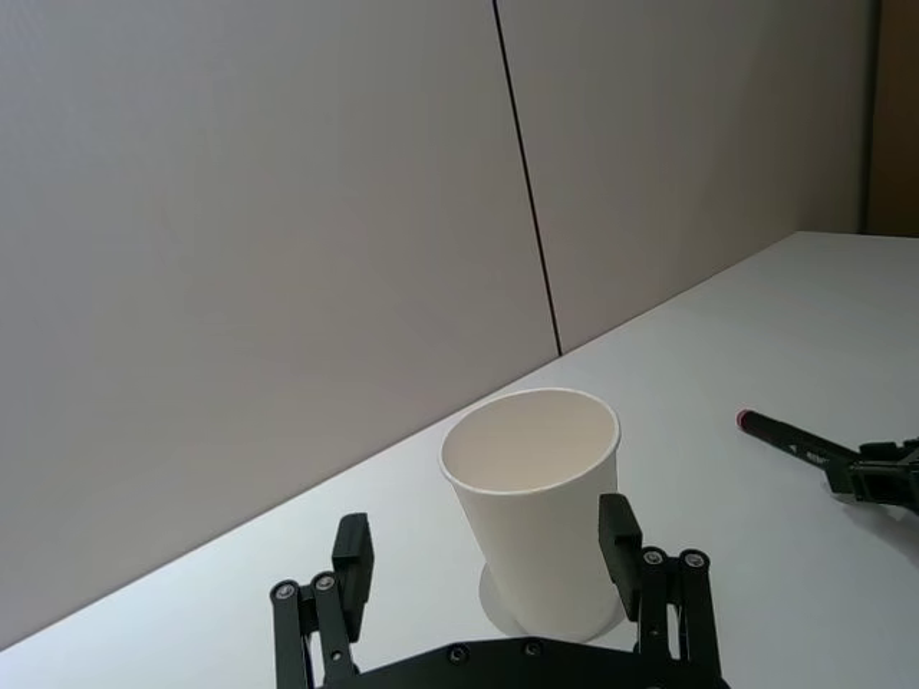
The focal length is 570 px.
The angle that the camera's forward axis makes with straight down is 66°.
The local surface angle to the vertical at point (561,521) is 5°.
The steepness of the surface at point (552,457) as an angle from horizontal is 81°.
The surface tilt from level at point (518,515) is 82°.
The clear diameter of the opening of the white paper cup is 3.0 inches.
